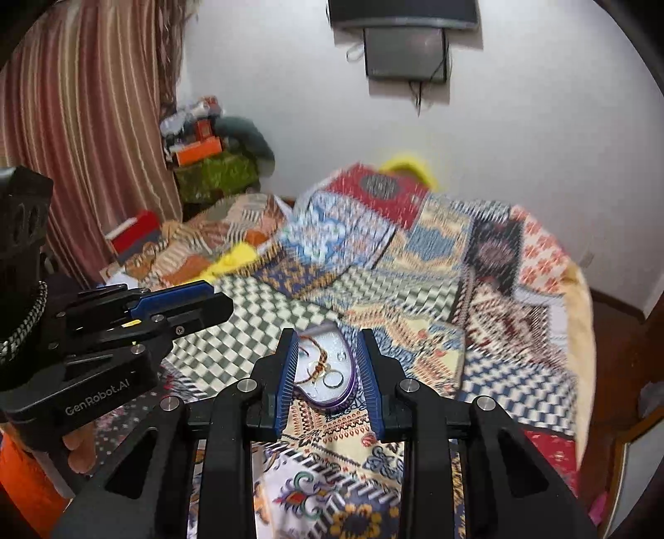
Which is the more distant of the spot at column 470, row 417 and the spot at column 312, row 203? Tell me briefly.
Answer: Probably the spot at column 312, row 203.
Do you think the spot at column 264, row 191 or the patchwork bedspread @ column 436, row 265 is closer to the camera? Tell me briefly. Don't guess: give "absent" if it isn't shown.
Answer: The patchwork bedspread @ column 436, row 265, I think.
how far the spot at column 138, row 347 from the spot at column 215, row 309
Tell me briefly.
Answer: Best guess: 5.6 cm.
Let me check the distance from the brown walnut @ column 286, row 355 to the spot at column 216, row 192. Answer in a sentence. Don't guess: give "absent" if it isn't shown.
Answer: absent
